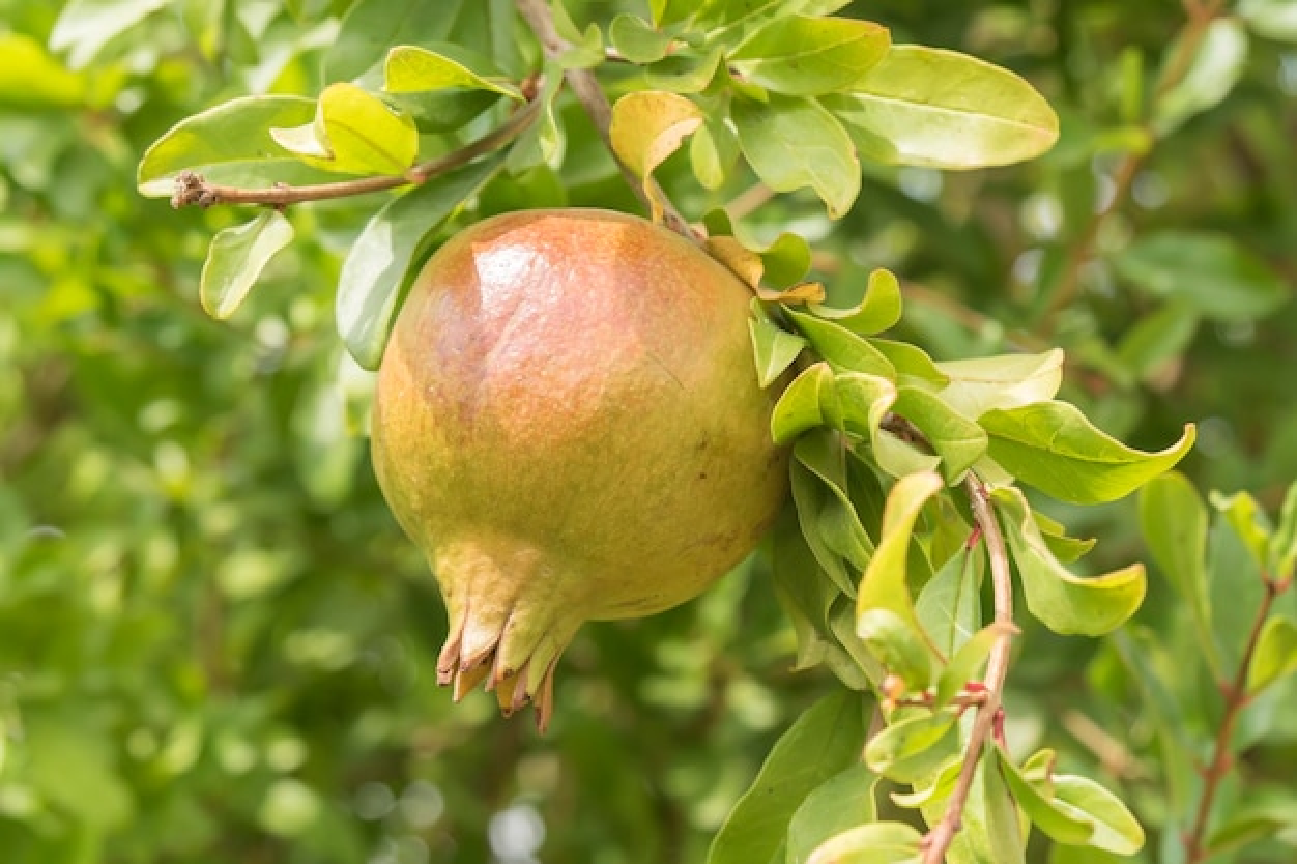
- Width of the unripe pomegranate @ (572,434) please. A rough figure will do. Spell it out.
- eight centimetres
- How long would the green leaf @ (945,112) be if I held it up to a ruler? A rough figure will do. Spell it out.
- five centimetres
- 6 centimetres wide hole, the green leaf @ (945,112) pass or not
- yes
